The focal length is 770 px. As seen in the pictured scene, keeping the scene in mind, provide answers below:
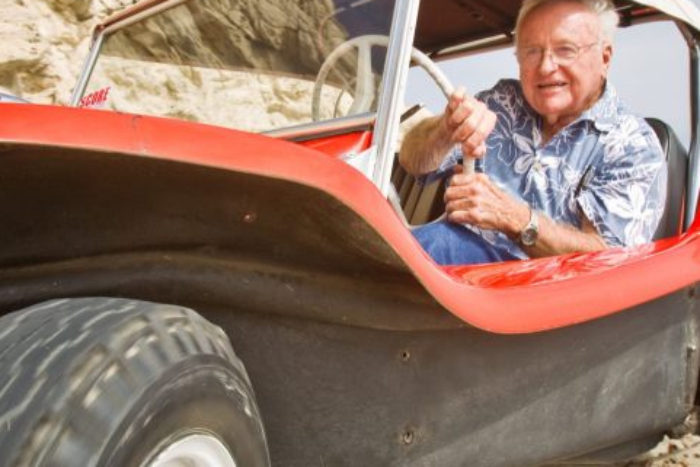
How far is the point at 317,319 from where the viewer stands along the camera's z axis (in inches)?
49.5

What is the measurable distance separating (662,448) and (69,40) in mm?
8817

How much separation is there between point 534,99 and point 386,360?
1.38 m

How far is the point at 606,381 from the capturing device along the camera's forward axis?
184cm

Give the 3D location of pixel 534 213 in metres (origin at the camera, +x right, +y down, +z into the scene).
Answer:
(0.48, -0.06, 2.03)

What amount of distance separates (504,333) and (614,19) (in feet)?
4.71

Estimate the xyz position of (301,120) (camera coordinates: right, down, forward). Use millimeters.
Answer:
(-117, -277, 1859)

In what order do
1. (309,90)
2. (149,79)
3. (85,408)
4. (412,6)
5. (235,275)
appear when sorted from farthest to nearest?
(149,79) → (309,90) → (412,6) → (235,275) → (85,408)

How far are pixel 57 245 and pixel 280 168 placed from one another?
0.34m

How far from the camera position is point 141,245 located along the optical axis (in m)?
1.06

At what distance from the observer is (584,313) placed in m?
1.52

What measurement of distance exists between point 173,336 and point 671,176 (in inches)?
77.0

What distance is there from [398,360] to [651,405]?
3.11 ft

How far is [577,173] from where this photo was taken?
231 cm

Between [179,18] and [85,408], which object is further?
[179,18]

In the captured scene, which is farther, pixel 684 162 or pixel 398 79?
pixel 684 162

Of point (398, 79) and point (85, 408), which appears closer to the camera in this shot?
point (85, 408)

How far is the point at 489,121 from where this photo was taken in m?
1.90

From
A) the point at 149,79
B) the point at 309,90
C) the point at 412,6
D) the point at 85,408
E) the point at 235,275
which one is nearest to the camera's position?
the point at 85,408

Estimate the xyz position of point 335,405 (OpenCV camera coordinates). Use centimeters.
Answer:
(-3, 29, 132)

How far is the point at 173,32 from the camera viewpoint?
219 centimetres

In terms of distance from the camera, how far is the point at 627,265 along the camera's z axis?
169 cm

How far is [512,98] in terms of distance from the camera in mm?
2611
